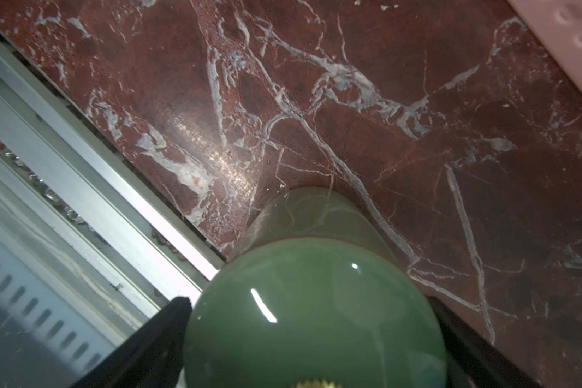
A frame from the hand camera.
Estimate the left/right move needed to align the gripper with the shallow pink perforated plastic basket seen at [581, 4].
4.7 inches to the right
tcp to the shallow pink perforated plastic basket along the approach axis, how far
2.4 inches
To point directly at the shallow pink perforated plastic basket, which way does the arm need to shift in the wrist camera view, upward or downward?
Up
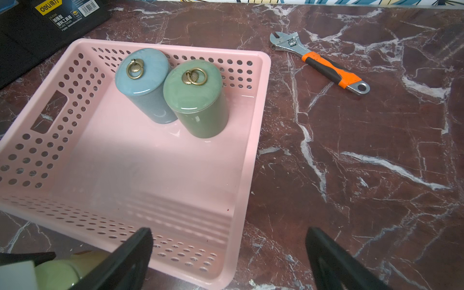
Estimate the left/right move needed to align the gripper with the blue-grey tea canister seen at [142, 71].
4.6 inches to the left
tcp to the blue-grey tea canister seen at [142, 71] along the approach axis, how far
6.7 inches
To point directly at the green canister seen at [192, 90], which way does the arm need to shift in the wrist camera view, upward or downward?
Up
